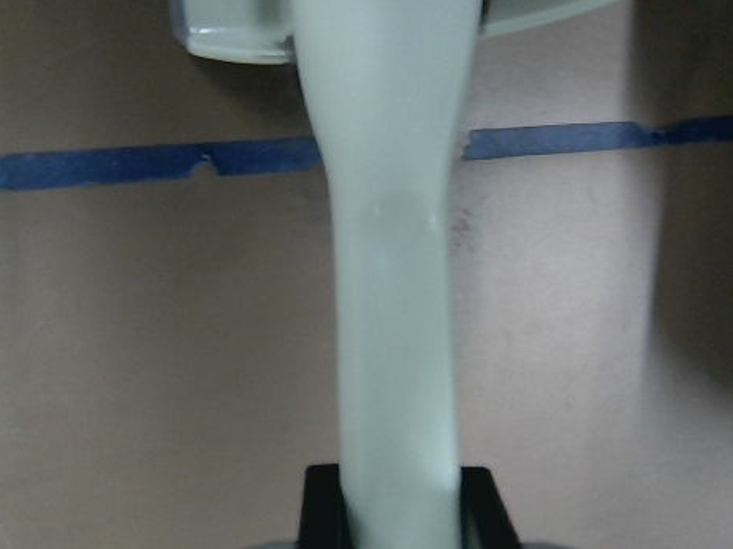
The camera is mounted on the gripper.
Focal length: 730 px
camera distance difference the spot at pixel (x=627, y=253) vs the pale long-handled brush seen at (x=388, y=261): 15.0 cm.
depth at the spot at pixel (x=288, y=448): 25.1 cm.
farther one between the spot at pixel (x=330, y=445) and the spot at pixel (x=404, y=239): The spot at pixel (x=330, y=445).
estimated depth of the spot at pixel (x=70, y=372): 21.2 cm.
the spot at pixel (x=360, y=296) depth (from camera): 14.1 cm.
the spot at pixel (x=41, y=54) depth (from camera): 18.5 cm.
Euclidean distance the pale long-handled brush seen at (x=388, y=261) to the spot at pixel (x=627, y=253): 17.9 cm.
